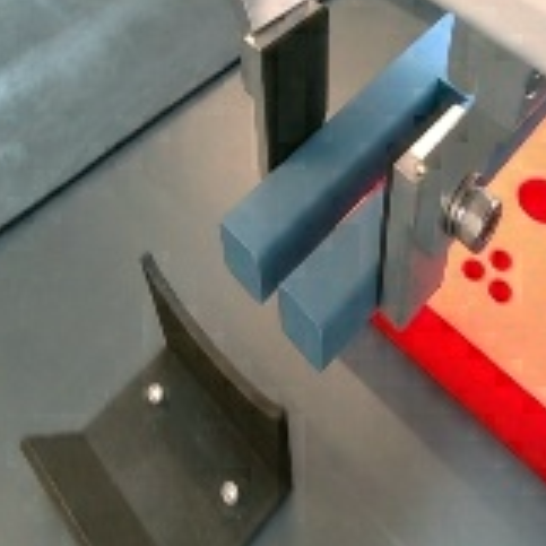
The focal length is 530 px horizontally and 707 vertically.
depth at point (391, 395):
0.351 metres
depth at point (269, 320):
0.390 metres
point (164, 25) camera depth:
0.516 metres
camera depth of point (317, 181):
0.146 metres
